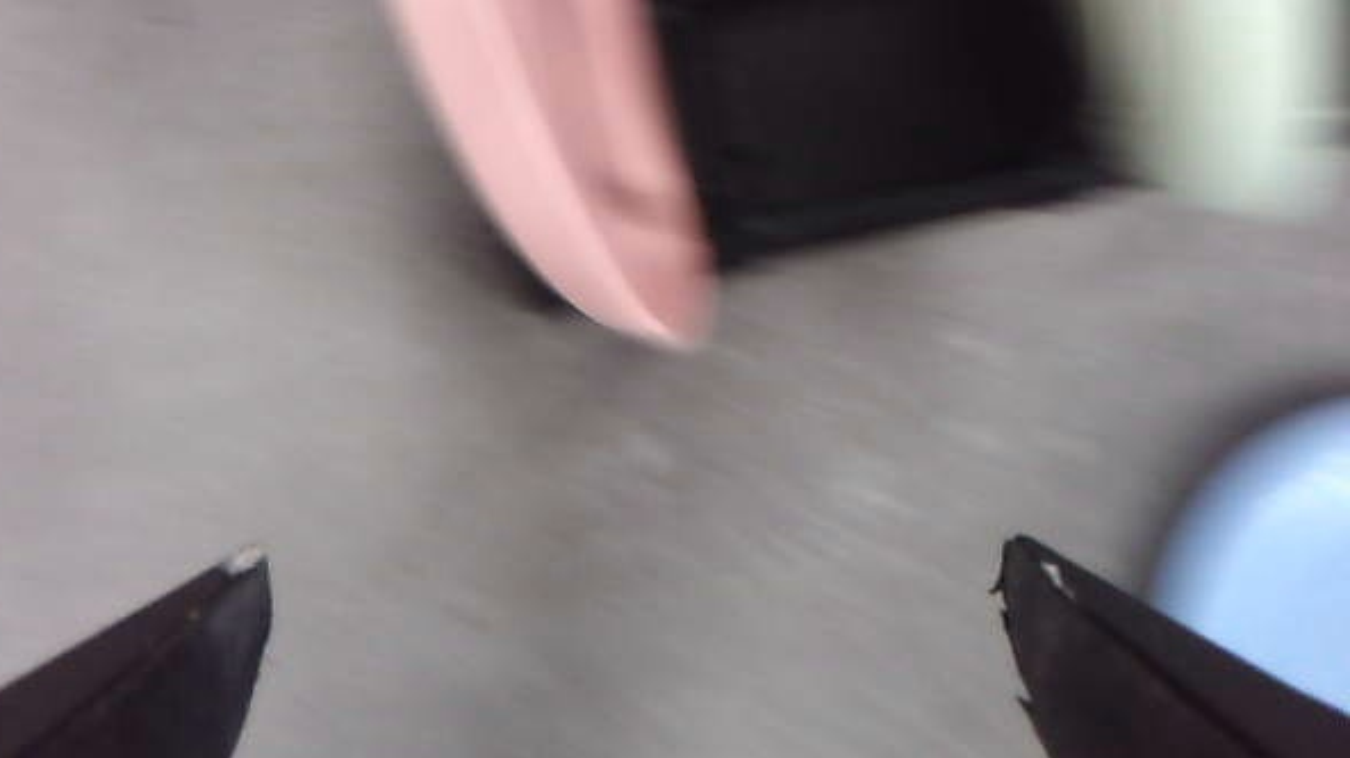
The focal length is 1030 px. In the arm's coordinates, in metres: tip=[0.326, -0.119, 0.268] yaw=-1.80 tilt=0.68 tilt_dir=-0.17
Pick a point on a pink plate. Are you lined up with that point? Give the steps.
Pink plate: pixel (492, 53)
Spot straight below the gripper: (676, 634)
Error right in the picture ≈ -0.031 m
Error up in the picture ≈ 0.103 m
Picture right, in the arm's axes = (cos(yaw), sin(yaw)) = (cos(-1.80), sin(-1.80)) = (-0.227, -0.974)
Picture up, in the arm's axes = (-sin(yaw), cos(yaw)) = (0.974, -0.227)
Move = error right * picture right + error up * picture up = -0.031 * (-0.227, -0.974) + 0.103 * (0.974, -0.227) = (0.107, 0.007) m
Target = tip + move = (0.326, -0.119) + (0.107, 0.007) = (0.433, -0.112) m
Distance to move = sqrt(0.107^2 + 0.007^2) = 0.107 m
Lined up (within 0.02 m)? 0.107 >= 0.02, so no
